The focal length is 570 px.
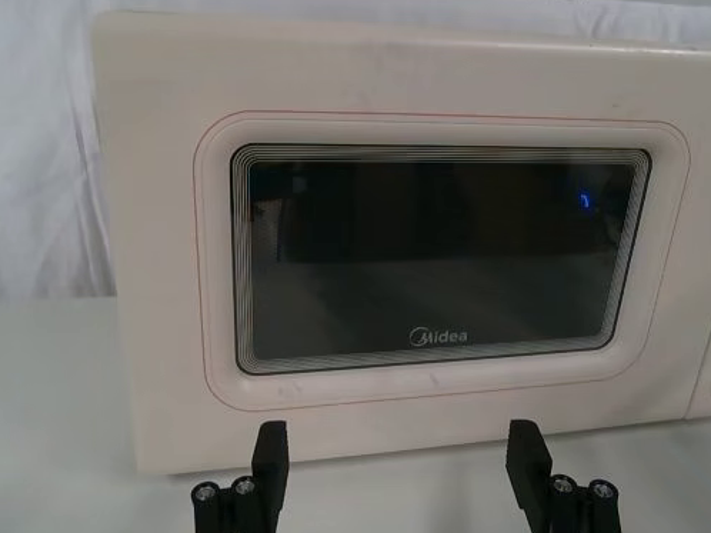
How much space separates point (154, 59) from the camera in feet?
0.755

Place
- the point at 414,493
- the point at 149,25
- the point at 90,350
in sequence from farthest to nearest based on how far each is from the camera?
the point at 90,350 > the point at 414,493 > the point at 149,25

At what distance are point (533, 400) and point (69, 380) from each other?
326 millimetres

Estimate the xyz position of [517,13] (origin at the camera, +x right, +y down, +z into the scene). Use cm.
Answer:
(17.6, -27.4, 59.8)

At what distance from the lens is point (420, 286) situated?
30.8 centimetres

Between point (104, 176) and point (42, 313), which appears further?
point (42, 313)

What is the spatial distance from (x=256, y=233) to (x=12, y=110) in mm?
410

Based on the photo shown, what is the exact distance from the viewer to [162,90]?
236mm

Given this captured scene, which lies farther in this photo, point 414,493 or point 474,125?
point 414,493

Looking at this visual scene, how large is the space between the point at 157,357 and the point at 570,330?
0.236 meters

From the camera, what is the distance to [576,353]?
0.348 m

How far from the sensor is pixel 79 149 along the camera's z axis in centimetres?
56.5

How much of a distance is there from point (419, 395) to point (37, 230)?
1.512ft

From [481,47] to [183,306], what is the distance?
0.187 meters

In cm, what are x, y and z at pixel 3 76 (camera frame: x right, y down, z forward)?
(-33.2, -17.9, 52.9)

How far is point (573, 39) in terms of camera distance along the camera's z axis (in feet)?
0.895

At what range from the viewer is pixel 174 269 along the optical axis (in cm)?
26.9

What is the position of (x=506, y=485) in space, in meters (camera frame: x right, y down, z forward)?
(0.089, 0.129, 0.336)

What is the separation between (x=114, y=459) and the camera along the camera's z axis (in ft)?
1.147

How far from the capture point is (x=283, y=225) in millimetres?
276

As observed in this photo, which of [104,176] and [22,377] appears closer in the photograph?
[104,176]

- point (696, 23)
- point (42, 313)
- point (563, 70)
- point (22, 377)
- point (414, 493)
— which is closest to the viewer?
point (563, 70)

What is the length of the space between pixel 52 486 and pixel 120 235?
0.172 meters
